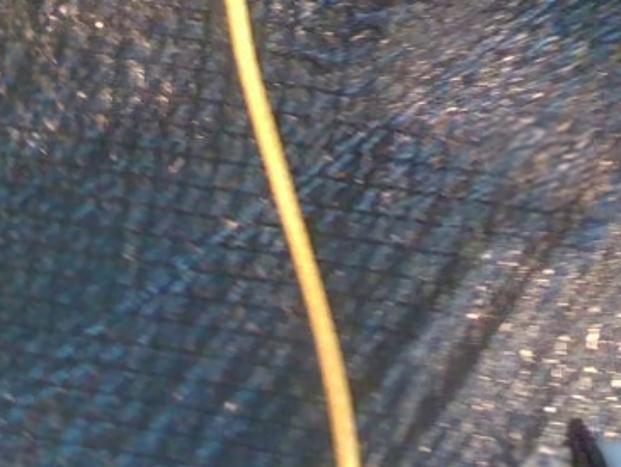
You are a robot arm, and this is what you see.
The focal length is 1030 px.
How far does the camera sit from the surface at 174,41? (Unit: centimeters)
32.2 cm.
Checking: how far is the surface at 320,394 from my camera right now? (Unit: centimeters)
34.0 cm.
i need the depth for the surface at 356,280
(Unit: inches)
13.1 in.
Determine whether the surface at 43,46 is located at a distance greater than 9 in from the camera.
Yes.
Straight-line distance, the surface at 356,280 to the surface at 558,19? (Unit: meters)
0.102 m.
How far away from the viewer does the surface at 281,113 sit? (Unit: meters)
0.325 m.
